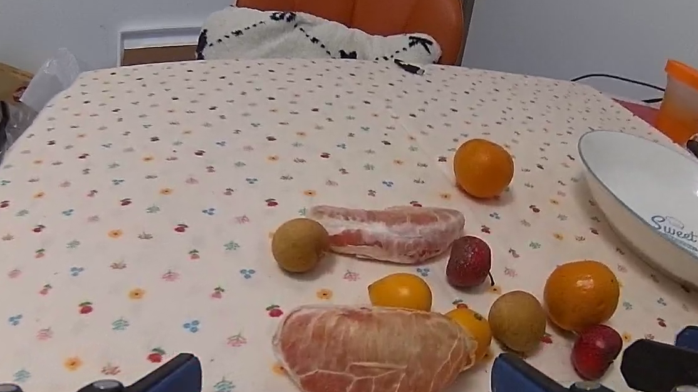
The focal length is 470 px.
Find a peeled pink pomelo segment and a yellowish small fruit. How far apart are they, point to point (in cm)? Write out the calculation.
Peeled pink pomelo segment: at (348, 356), depth ~ 16.2 cm
Yellowish small fruit: at (407, 292), depth ~ 19.8 cm
Difference in the image plane ~ 3.2 cm
Depth difference = 19.8 - 16.2 = 3.6 cm
Total distance = sqrt(difference in the image plane**2 + depth difference**2) = sqrt(3.2**2 + 3.6**2) = 4.8 cm
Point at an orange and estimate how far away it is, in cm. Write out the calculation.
Pixel: (484, 167)
Opposite edges: (483, 139), (483, 198)
Span in the image = 198 - 139 = 59 px
True span ~ 3.9 cm
Depth = focal length * true span / span in the image = 470 * 3.9 / 59 = 31.1 cm
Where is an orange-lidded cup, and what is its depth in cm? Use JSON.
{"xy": [692, 96], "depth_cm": 46.5}
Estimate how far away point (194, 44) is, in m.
1.44
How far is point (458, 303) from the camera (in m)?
0.22
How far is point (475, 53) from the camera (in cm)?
173.2
